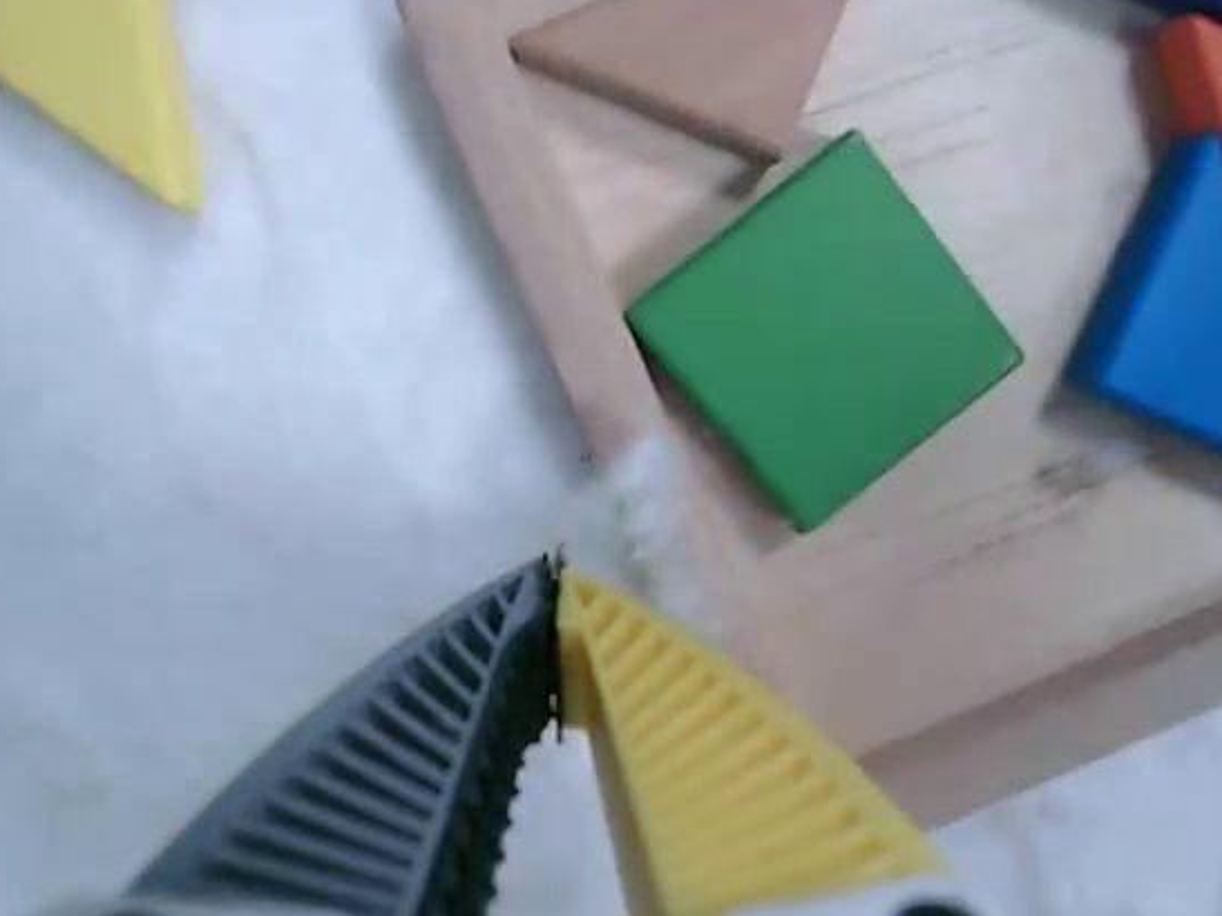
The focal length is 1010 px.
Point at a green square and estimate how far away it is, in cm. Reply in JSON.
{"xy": [827, 325], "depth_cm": 12.3}
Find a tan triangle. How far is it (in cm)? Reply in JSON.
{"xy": [715, 39], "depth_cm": 12.2}
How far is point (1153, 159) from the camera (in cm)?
12.9
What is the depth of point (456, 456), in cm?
13.2
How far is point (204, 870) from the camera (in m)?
0.079
